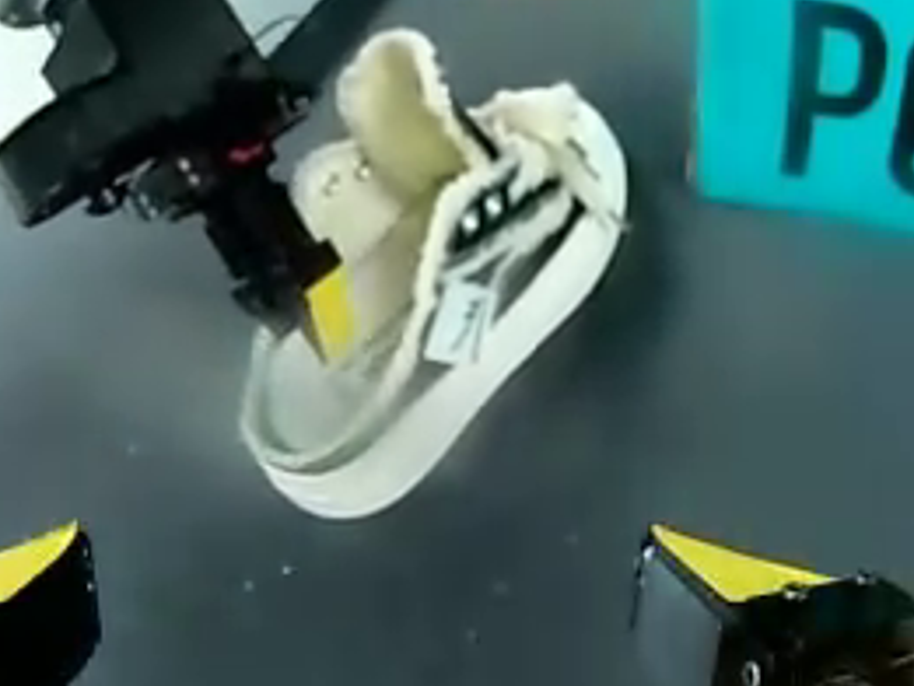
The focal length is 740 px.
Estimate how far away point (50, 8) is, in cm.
26.5
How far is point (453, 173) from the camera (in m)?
0.321
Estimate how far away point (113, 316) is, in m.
0.445
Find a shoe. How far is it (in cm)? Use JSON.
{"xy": [474, 225], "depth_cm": 30.5}
